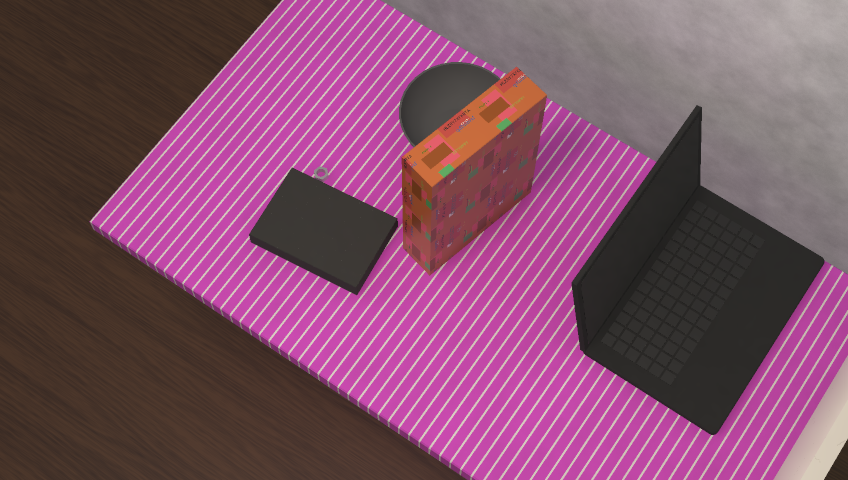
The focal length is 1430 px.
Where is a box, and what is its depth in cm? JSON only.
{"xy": [471, 170], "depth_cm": 181.9}
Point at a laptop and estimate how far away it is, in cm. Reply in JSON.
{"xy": [688, 289], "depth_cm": 199.5}
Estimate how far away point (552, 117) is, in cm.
212.2
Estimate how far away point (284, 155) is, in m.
2.093
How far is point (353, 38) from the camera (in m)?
2.177
